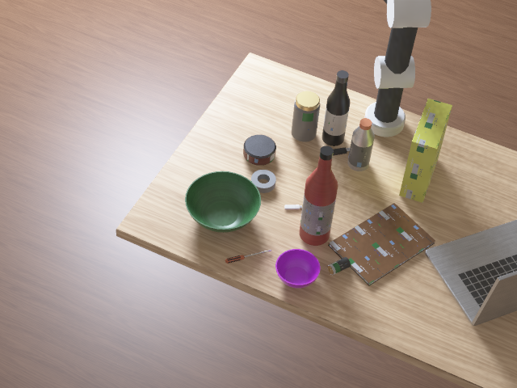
Give the depth of the battery near (338, 266) relative to the camera. Measure in centimeters. Answer: 250 centimetres
The spot at (482, 252) — depth? Measure in centimeters. Answer: 257 centimetres
Need depth of the spot at (468, 130) from the camera. Measure in centimeters. Answer: 383 centimetres
